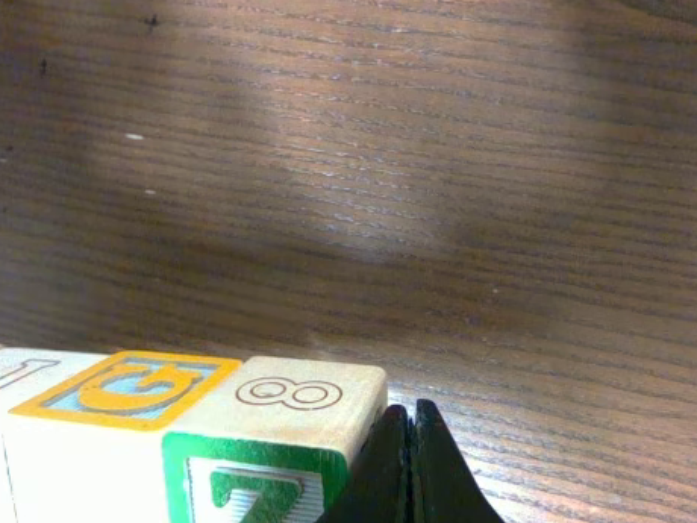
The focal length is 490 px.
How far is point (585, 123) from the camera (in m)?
0.137
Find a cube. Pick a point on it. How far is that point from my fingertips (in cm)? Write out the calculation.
Where the fingertips would meet: pixel (396, 445), depth ≈ 9.5 cm
Cube: pixel (181, 447), depth ≈ 7.7 cm
Ahead = object depth - fingertip depth = 7.7 - 9.5 = -1.8 cm
Right of the fingertips ≈ -3.4 cm
Down from the fingertips ≈ -0.6 cm
Straight-line distance = √(ahead² + right² + down²) = √((-1.8)² + (-3.4)² + (-0.6)²) = 3.9 cm
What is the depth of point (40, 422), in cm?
8.1
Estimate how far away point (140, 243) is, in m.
0.148
